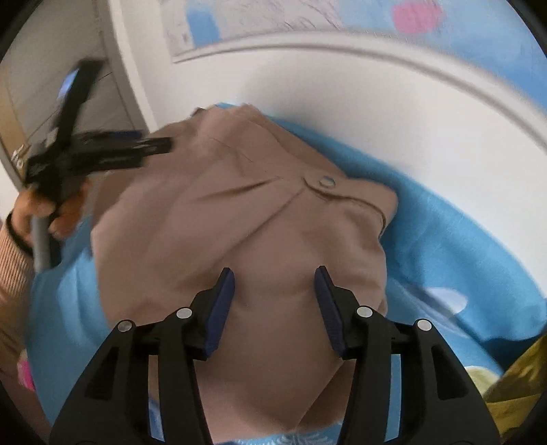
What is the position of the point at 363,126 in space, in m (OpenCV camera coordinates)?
(0.068, -0.073, 0.138)

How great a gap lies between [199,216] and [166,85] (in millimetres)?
539

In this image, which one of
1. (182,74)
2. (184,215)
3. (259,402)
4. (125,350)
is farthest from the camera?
(182,74)

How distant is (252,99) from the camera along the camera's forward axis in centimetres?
22.0

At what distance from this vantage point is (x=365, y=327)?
6.9cm

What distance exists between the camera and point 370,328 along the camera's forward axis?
0.219 feet

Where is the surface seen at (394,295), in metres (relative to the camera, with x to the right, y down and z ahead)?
(0.096, 0.056, 0.142)

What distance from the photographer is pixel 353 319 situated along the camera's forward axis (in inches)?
2.94

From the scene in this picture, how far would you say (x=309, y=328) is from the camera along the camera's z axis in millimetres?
102

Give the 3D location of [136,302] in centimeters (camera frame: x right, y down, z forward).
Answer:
(-9.5, 5.5, 11.9)

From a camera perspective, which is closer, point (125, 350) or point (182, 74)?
point (125, 350)

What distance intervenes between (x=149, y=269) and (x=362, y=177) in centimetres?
18.1

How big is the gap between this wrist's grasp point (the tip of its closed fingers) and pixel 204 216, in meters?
0.074

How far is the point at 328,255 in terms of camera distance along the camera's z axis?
12.4 cm

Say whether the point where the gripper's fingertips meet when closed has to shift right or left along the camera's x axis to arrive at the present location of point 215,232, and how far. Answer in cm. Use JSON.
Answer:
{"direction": "left", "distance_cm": 4.2}

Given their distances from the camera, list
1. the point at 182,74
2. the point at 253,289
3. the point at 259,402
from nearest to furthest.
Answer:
the point at 259,402, the point at 253,289, the point at 182,74

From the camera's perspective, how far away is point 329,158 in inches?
7.00

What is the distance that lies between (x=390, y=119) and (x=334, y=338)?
0.444ft

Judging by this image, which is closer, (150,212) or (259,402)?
(259,402)

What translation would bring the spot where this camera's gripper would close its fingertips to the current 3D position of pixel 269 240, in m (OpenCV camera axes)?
(-0.003, -0.026, 0.007)

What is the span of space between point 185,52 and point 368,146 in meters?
0.356

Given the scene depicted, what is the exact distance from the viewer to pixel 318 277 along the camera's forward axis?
111 mm

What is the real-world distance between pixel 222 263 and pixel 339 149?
0.131m

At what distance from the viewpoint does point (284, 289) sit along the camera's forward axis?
0.385 ft

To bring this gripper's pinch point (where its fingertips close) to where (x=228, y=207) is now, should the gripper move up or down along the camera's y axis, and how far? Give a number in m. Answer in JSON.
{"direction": "up", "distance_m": 0.049}

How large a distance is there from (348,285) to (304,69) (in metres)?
0.168
